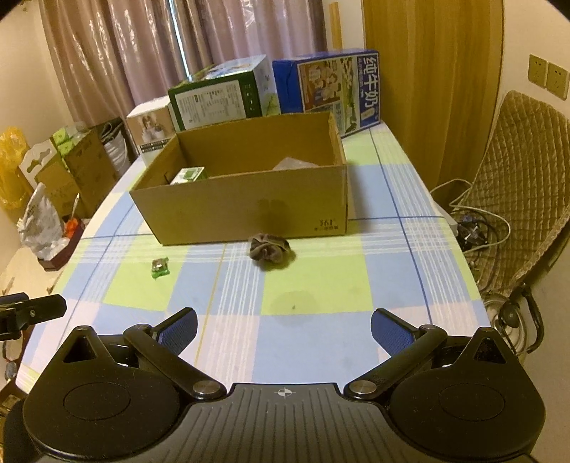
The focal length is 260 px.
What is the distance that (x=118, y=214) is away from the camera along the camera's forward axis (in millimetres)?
564

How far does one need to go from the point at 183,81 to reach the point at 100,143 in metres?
1.10

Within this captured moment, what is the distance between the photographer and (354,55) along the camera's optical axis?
1.665 feet

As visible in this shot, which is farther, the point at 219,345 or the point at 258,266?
the point at 258,266

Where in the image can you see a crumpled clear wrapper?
(294,165)

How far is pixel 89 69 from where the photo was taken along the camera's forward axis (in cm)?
113.9

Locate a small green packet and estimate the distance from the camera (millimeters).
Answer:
(160, 267), 413 millimeters

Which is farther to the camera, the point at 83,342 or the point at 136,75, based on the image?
the point at 136,75

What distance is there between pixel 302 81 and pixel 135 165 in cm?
58.2

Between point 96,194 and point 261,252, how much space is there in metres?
1.28

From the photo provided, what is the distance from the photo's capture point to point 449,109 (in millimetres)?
671

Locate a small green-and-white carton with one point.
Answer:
[189, 175]

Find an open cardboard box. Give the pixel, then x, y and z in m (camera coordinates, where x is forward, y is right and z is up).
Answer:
[249, 214], at (0.393, -0.052, 0.047)

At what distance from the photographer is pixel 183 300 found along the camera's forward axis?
0.38m

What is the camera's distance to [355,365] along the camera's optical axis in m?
0.28

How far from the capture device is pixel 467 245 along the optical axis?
731 millimetres

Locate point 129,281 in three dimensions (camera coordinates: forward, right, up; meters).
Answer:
(0.414, -0.276, -0.062)

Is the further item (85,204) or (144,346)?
(85,204)

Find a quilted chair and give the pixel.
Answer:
[517,171]

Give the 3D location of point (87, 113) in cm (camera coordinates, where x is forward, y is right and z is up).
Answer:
(139.5, -147.8, 99.5)

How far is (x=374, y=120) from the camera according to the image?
26.49 inches

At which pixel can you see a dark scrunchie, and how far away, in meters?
(269, 248), 0.374 meters

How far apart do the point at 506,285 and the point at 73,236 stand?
1.66 m
